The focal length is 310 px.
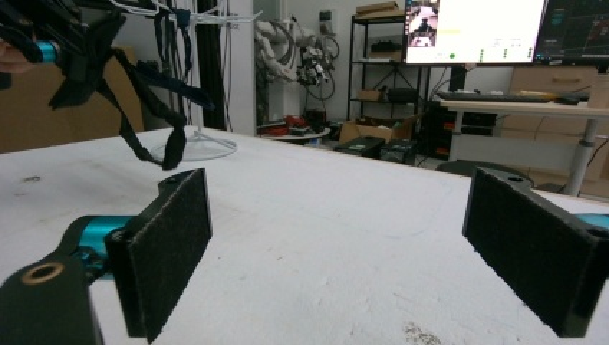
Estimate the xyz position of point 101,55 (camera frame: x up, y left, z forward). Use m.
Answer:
(0.092, 0.161, 0.245)

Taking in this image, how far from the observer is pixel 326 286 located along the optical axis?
20.2 cm

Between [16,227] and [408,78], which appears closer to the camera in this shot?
[16,227]

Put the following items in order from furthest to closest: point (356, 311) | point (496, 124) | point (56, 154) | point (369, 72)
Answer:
point (369, 72)
point (496, 124)
point (56, 154)
point (356, 311)

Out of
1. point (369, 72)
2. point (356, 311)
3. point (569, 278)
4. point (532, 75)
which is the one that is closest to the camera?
point (569, 278)

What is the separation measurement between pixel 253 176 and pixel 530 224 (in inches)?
13.97

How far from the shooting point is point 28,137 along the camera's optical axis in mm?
1578

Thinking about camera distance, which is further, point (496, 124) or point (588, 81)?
point (496, 124)

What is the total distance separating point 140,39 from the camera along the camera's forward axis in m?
2.04

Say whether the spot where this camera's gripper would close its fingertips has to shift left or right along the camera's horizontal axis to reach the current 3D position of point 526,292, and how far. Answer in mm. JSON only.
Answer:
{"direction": "right", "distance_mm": 43}

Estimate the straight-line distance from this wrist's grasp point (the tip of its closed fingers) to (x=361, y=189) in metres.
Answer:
0.26

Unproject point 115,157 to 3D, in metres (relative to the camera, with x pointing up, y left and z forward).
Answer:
(0.022, 0.292, 0.479)

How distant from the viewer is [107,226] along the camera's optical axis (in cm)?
7.1

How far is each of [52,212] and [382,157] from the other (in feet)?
5.36

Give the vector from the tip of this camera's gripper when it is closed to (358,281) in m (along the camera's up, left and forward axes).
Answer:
(-0.066, -0.027, 0.095)

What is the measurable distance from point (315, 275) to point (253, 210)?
11.5 cm

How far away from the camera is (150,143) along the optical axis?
0.57 metres

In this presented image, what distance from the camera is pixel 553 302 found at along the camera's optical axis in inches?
2.56

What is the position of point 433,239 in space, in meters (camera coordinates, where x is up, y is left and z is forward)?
(-0.056, -0.107, 0.259)

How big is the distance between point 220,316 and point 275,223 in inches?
4.46

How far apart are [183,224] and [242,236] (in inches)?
7.27

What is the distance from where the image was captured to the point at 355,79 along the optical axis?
131.62 inches

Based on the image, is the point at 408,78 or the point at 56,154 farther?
the point at 408,78

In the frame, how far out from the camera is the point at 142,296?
0.205ft

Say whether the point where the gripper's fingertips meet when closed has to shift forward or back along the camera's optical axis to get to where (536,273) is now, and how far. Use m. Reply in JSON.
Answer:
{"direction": "back", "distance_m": 0.043}

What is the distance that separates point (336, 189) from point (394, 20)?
2.79 metres

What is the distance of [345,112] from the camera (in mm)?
3422
